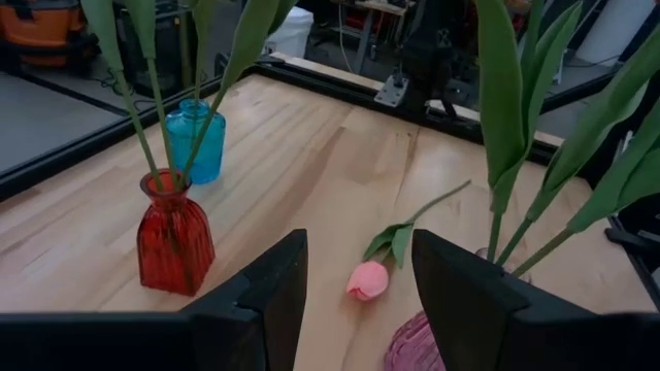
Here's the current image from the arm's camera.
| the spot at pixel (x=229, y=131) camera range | 547 mm. |
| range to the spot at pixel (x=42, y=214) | 348 mm. |
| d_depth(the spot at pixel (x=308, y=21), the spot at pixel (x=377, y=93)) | 1602 mm. |
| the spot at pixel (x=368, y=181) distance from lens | 504 mm. |
